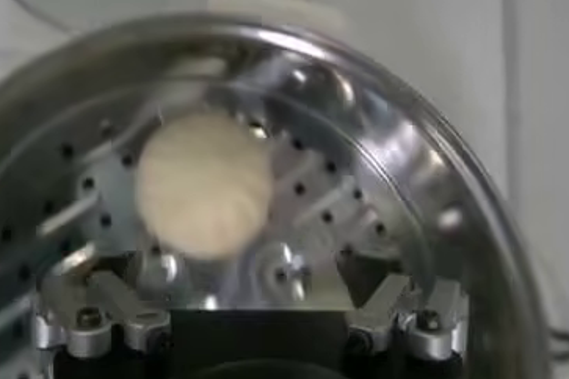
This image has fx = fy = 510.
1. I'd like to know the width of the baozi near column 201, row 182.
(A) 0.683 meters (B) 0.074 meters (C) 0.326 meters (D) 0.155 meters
(B)
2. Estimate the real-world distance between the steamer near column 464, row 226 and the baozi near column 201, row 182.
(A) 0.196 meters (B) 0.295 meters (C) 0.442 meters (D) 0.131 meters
(D)
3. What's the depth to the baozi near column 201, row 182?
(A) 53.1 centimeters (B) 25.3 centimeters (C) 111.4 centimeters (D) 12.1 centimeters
(B)
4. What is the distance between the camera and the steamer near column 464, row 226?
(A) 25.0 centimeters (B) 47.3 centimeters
(A)
